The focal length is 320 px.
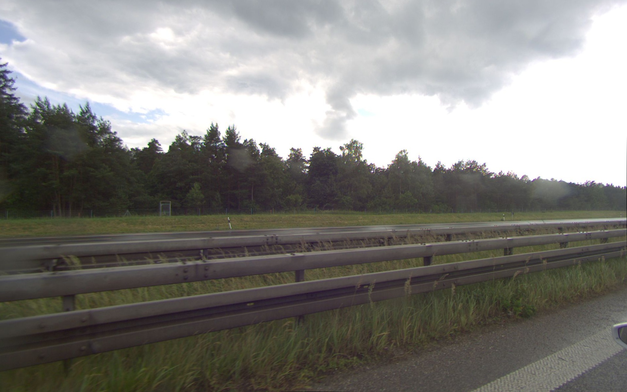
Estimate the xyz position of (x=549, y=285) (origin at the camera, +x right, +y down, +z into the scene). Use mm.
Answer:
(3729, 1326, 5129)

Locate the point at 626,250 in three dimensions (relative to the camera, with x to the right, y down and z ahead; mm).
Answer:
(6914, 1123, 7164)

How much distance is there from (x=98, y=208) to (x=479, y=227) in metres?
50.1

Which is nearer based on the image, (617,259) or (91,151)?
(617,259)

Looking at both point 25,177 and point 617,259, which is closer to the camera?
point 617,259

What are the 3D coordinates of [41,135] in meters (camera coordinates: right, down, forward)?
(-32.03, -7.03, 37.58)

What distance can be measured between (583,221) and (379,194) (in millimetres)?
55816

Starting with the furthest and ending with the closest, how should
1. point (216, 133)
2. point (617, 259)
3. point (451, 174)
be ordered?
point (451, 174), point (216, 133), point (617, 259)

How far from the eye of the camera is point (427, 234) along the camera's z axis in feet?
22.7

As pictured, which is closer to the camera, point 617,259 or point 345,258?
point 345,258

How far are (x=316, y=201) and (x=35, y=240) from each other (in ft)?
191

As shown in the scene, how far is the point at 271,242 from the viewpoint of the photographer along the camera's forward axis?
5.72m

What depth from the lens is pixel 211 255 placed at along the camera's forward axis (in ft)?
17.5

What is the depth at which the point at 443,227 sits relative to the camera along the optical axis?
317 inches

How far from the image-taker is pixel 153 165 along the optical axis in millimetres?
76398

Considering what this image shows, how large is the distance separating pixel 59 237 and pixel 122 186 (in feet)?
149

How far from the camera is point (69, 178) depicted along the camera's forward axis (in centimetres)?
3825

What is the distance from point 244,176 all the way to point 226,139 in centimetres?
702

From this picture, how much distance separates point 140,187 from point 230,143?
2187 centimetres

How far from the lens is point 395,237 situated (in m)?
7.61

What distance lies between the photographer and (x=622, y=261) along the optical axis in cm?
694

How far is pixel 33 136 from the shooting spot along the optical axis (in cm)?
3416

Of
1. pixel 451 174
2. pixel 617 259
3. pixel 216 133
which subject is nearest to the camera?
pixel 617 259
